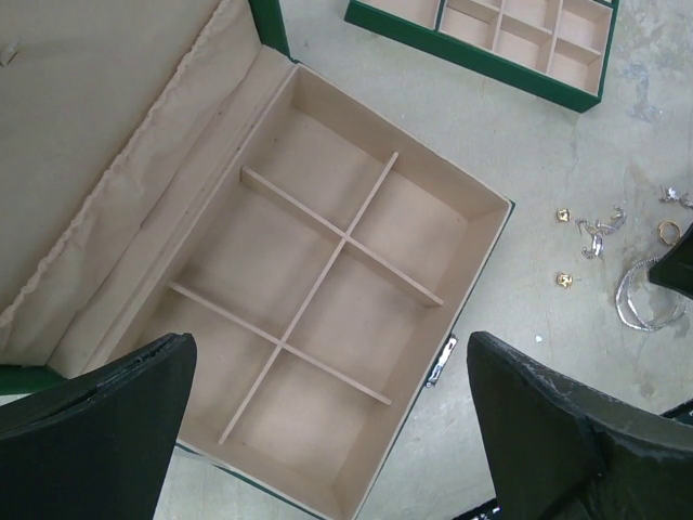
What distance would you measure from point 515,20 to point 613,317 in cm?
25.9

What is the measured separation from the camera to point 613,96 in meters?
0.401

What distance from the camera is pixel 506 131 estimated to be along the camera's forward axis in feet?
1.235

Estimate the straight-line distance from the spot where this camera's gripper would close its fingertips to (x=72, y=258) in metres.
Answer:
0.138

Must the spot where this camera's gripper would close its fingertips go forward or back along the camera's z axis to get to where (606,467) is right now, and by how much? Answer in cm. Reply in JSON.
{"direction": "back", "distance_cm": 8.0}

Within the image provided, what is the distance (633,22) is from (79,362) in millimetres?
512

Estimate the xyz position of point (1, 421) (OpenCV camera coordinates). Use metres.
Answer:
(-0.057, 0.027, 0.077)

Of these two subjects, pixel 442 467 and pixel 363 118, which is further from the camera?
pixel 442 467

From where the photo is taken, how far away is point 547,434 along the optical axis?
0.290 ft

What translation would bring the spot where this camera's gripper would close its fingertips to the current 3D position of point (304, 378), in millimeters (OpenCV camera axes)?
(-23, 56, 174)

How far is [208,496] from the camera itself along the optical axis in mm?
302

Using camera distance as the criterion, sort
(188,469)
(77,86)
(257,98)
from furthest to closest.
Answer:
(188,469) → (257,98) → (77,86)

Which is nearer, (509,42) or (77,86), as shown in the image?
(77,86)

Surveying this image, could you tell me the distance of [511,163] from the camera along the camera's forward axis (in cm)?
37.4

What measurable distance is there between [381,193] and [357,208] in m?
0.021

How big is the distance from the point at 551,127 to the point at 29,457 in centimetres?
40.9

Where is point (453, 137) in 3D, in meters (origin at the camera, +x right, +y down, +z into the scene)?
(0.084, -0.097, 0.366)

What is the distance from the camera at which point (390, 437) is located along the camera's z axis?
27.3cm

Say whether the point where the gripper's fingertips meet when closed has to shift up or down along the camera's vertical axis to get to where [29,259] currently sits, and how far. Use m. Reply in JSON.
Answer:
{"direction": "up", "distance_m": 0.027}

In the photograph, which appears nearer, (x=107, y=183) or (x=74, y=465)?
(x=74, y=465)

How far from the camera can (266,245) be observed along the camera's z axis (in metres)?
0.323

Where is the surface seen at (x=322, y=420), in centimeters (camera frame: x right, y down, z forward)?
(-1.7, 11.1, 32.1)

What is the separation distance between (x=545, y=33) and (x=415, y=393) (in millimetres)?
312

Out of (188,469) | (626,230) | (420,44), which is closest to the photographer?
(188,469)

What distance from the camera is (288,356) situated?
12.65 inches

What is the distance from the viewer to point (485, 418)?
0.128 meters

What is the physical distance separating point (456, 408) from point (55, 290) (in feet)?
0.880
